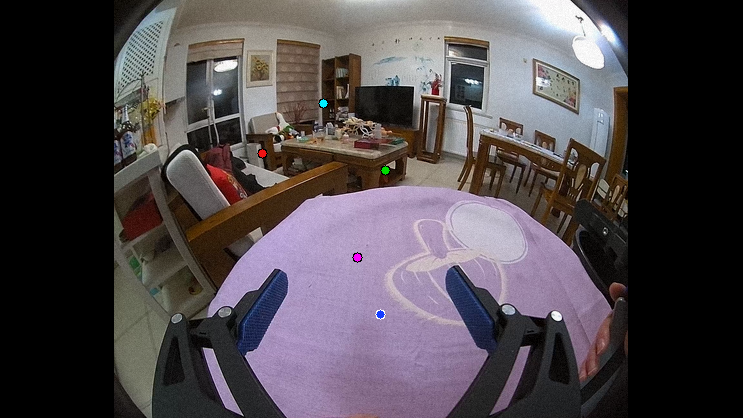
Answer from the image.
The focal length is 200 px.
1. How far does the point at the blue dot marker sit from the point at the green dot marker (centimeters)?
roughly 235 centimeters
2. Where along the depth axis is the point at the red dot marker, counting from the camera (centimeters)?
It's 287 centimeters away.
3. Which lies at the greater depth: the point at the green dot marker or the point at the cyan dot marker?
the point at the cyan dot marker
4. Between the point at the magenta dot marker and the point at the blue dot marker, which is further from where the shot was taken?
Looks like the point at the magenta dot marker.
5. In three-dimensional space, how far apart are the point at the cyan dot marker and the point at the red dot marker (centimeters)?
About 216 centimeters, straight-line.
